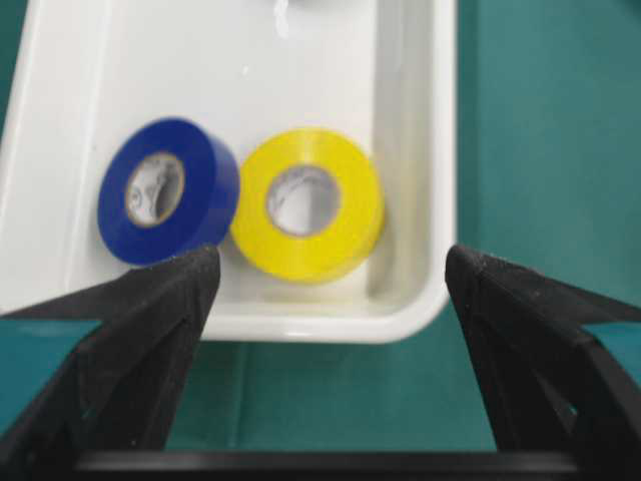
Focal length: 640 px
- How far would I have to move to get from the blue roll located at (168, 190) to the yellow roll located at (308, 203) in a straight line (millimeters)? No need to be exact. Answer in JSON.
- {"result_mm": 68}
- Distance from camera: which is greater, the blue roll located at (168, 190) or the case located at (330, 326)? Answer in JSON.
- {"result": "blue roll"}
- What's the extra depth of the spot at (83, 38) beyond the yellow roll located at (308, 203) (millimeters)? No need to be exact. Answer in JSON.
- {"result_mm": 53}
- Depth check: which is nearer the camera, the spot at (284, 18) or the spot at (488, 448)? Answer in JSON.
- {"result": "spot at (488, 448)"}
- Estimate depth: the spot at (598, 79). In millimeters, please. No need to be exact. Answer in JSON.
- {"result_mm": 308}
- I'd like the distance from the camera to the spot at (332, 219). In millimeters, please. No need to be exact. Answer in JSON.
- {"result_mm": 297}
- Does the spot at (382, 25) lie beyond 600 mm of the camera? Answer in JSON.
- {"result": false}
